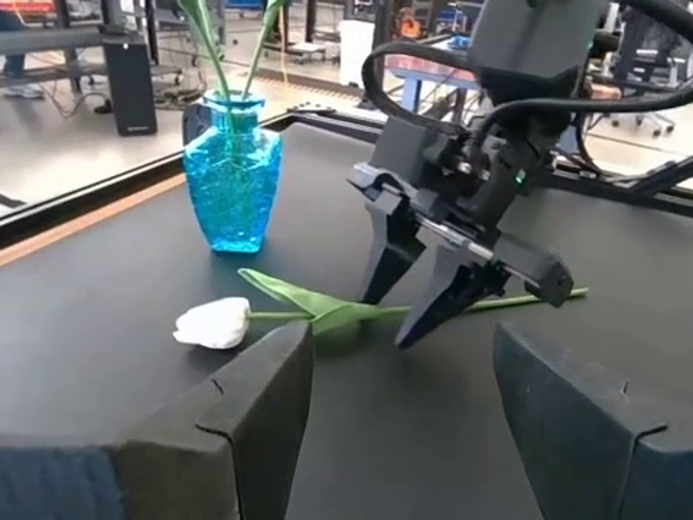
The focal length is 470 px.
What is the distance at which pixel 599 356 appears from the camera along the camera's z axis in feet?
1.077

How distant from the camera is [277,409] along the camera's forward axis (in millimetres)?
74

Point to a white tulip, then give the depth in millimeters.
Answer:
(214,324), 305 millimeters

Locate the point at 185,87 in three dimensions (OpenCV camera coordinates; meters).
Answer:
(-1.470, -1.580, 4.355)

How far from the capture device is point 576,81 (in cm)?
24.5

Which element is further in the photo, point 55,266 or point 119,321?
point 55,266

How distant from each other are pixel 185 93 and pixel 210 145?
14.329 feet

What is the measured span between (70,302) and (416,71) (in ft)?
5.221

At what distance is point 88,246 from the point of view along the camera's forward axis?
0.404 meters

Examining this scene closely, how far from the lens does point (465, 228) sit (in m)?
0.297

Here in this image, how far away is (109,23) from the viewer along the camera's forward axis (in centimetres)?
349.4

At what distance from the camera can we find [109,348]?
0.996 feet

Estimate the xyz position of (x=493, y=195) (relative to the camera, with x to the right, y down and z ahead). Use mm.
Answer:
(91, -40, 288)

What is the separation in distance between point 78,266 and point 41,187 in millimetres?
2648

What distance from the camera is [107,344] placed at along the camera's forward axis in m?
0.307

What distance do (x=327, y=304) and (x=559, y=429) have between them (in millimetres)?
259

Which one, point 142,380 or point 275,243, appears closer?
point 142,380

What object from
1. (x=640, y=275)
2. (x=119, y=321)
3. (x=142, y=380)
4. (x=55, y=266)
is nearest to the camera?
(x=142, y=380)
